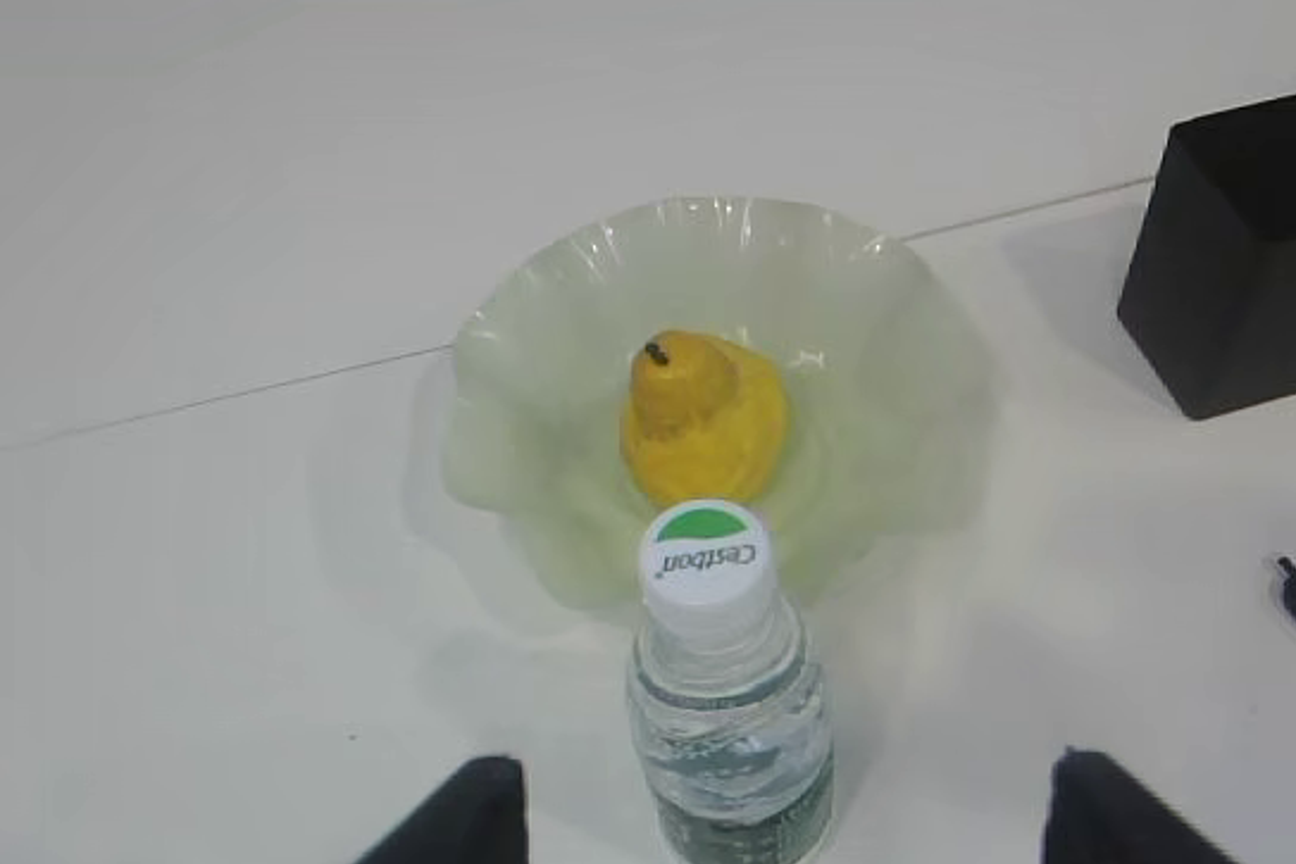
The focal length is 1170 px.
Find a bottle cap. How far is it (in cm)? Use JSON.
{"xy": [706, 555], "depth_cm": 26.9}
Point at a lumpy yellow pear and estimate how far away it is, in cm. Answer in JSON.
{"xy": [706, 412], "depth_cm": 44.1}
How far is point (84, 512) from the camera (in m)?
0.509
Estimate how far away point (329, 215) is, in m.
0.611
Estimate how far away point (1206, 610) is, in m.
0.457
